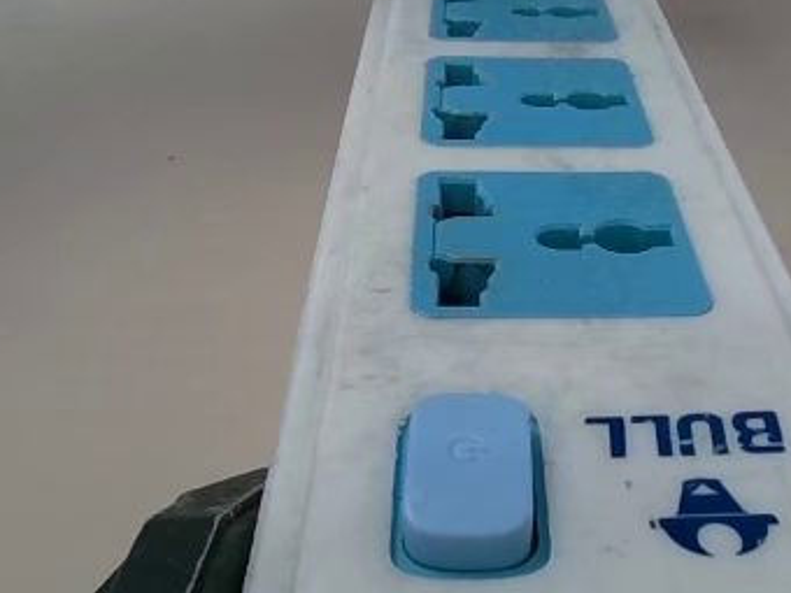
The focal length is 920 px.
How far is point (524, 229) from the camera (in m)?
0.10
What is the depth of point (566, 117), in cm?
12.9
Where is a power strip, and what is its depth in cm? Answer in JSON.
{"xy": [592, 582], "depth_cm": 6.7}
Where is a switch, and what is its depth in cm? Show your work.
Location: (464, 503)
Endpoints: (398, 482), (533, 482)
Size in the image = 533 - 398 = 135 px
Real size: about 1.0 cm
Depth = focal length * real size / size in the image = 920 * 1.0 / 135 = 6.8 cm
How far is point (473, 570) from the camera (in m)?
0.07
